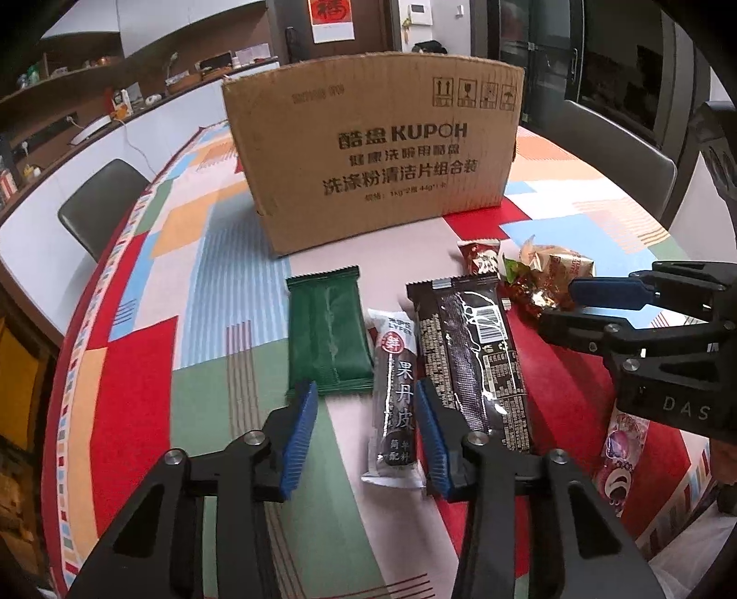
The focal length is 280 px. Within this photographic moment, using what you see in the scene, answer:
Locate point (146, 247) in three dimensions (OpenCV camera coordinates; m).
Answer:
(-0.289, -0.088, 0.285)

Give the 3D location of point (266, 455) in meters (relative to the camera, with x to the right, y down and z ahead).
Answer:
(-0.029, 0.042, 0.073)

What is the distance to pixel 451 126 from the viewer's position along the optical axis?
0.17m

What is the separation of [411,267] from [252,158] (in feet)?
0.46

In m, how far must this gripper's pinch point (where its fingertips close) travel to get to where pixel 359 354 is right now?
0.03

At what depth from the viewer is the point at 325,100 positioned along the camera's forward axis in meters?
0.14

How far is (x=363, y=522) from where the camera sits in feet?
0.37

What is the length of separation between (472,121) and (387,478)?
9.64 inches

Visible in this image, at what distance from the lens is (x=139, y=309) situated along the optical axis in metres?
0.21

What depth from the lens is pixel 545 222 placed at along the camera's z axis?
24.3cm

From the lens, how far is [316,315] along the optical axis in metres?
0.18

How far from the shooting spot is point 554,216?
0.25 meters

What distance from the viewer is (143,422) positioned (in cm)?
14.6

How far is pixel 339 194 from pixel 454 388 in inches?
6.17

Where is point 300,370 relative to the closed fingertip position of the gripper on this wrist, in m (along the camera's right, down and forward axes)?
(-0.038, -0.002, 0.030)

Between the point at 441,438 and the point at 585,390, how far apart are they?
13.2 centimetres

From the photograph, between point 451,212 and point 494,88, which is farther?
point 451,212

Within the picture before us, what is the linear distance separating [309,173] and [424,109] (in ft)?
0.31

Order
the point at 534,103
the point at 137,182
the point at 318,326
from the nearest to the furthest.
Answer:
1. the point at 318,326
2. the point at 137,182
3. the point at 534,103

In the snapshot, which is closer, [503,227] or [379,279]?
[379,279]

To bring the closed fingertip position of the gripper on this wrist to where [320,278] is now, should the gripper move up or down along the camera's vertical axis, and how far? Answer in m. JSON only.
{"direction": "up", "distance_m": 0.060}

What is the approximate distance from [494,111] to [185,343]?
12.06 inches

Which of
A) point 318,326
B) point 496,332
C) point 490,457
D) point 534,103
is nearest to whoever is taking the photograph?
point 490,457

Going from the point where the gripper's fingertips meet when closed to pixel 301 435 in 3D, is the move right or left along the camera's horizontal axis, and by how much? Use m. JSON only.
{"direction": "left", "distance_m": 0.022}

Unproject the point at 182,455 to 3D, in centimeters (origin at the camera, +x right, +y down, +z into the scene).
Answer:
(-5.4, 4.1, 6.3)

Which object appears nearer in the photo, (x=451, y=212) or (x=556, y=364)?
(x=556, y=364)

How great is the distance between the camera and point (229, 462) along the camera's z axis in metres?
0.06
